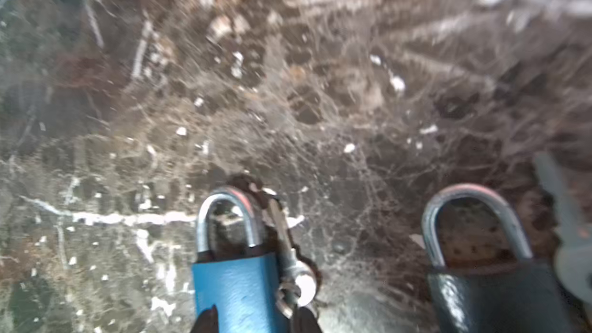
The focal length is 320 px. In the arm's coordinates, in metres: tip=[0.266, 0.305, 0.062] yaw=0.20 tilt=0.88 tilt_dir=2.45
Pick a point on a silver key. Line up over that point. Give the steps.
Silver key: pixel (285, 251)
Spot straight below the gripper: (319, 289)
Gap right in the image ≈ -0.015 m
Gap up in the image ≈ 0.013 m
Image right, in the arm's axes = (cos(yaw), sin(yaw)) = (cos(0.20), sin(0.20)) = (0.980, 0.199)
Image up, in the arm's axes = (-sin(yaw), cos(yaw)) = (-0.199, 0.980)
Move = gap right * image right + gap up * image up = -0.015 * (0.980, 0.199) + 0.013 * (-0.199, 0.980) = (-0.017, 0.010) m
New position = tip + move = (0.266, 0.305) + (-0.017, 0.010) = (0.249, 0.315) m
Distance to move = sqrt((-0.017)^2 + 0.010^2) = 0.01972 m
Lined up before the move (within 0.02 m)? 0.01972 < 0.02, so yes
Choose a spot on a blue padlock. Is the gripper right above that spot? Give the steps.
Blue padlock: pixel (242, 306)
Spot straight below the gripper: (319, 289)
Gap right in the image ≈ -0.028 m
Gap up in the image ≈ -0.008 m
Image right, in the arm's axes = (cos(yaw), sin(yaw)) = (cos(0.20), sin(0.20)) = (0.980, 0.199)
Image up, in the arm's axes = (-sin(yaw), cos(yaw)) = (-0.199, 0.980)
Move = gap right * image right + gap up * image up = -0.028 * (0.980, 0.199) + (-0.008) * (-0.199, 0.980) = (-0.026, -0.013) m
New position = tip + move = (0.266, 0.305) + (-0.026, -0.013) = (0.240, 0.292) m
Distance to move = sqrt((-0.026)^2 + (-0.013)^2) = 0.029 m
Lined up (within 0.02 m)? 0.029 >= 0.02, so no
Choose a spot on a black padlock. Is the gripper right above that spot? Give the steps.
Black padlock: pixel (503, 311)
Spot straight below the gripper: (319, 289)
Gap right in the image ≈ 0.061 m
Gap up in the image ≈ 0.005 m (as if seen from straight overhead; perspective puts the point's pixel below the landing spot)
Image right, in the arm's axes = (cos(yaw), sin(yaw)) = (cos(0.20), sin(0.20)) = (0.980, 0.199)
Image up, in the arm's axes = (-sin(yaw), cos(yaw)) = (-0.199, 0.980)
Move = gap right * image right + gap up * image up = 0.061 * (0.980, 0.199) + 0.005 * (-0.199, 0.980) = (0.059, 0.017) m
New position = tip + move = (0.266, 0.305) + (0.059, 0.017) = (0.325, 0.322) m
Distance to move = sqrt(0.059^2 + 0.017^2) = 0.061 m
Lined up (within 0.02 m)? 0.061 >= 0.02, so no
